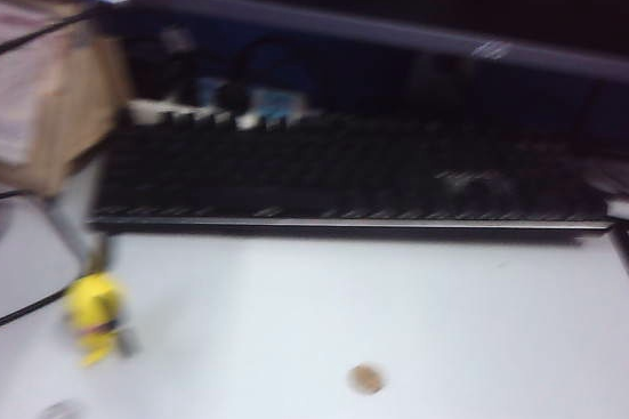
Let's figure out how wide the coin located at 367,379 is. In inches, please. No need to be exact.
1in
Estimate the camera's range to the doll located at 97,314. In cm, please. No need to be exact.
27cm
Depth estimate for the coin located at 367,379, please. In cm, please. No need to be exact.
32cm
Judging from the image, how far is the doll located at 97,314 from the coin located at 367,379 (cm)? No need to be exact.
16cm
